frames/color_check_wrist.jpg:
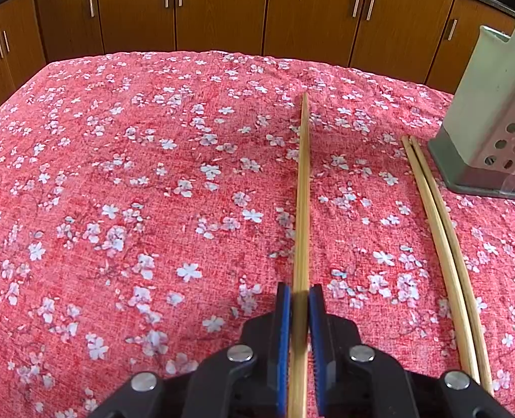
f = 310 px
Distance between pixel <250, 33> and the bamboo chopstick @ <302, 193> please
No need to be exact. distance from pixel <250, 33> to the bamboo chopstick @ <302, 193> is roughly 1.23 m
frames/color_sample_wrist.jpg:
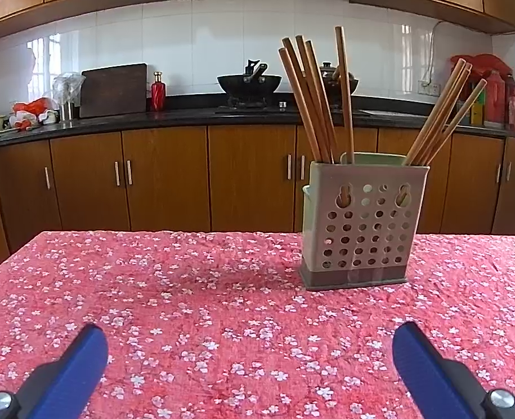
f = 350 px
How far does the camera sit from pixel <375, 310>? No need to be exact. Pixel <375, 310> is at a depth of 0.34 m.
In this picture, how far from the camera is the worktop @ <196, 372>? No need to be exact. The z-distance from the camera to the worktop @ <196, 372> is 0.25 m.
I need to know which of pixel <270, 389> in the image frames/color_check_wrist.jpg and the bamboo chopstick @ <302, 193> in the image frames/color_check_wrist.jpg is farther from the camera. Out of pixel <270, 389> in the image frames/color_check_wrist.jpg and the bamboo chopstick @ <302, 193> in the image frames/color_check_wrist.jpg, the one further from the camera is the bamboo chopstick @ <302, 193> in the image frames/color_check_wrist.jpg.
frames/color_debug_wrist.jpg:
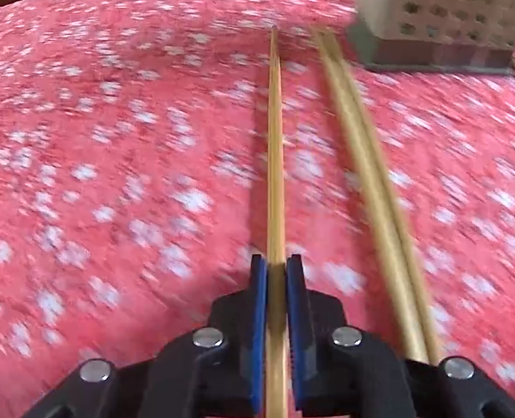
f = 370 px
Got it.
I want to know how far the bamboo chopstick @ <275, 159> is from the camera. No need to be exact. The distance between the camera and the bamboo chopstick @ <275, 159> comes out to 0.16 m.
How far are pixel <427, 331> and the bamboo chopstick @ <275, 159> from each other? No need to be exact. The 3D distance between pixel <427, 331> and the bamboo chopstick @ <275, 159> comes to 0.09 m.
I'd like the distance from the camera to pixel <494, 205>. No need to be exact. The camera is separated from pixel <494, 205> by 0.15 m.
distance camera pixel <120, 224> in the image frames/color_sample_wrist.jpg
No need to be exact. The camera sees pixel <120, 224> in the image frames/color_sample_wrist.jpg at a depth of 1.55 m.
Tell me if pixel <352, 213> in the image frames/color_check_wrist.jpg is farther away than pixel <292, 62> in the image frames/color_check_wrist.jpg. No.
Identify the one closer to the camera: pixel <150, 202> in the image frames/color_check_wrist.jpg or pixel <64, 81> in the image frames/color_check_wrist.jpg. For pixel <150, 202> in the image frames/color_check_wrist.jpg versus pixel <64, 81> in the image frames/color_check_wrist.jpg, closer to the camera is pixel <150, 202> in the image frames/color_check_wrist.jpg.
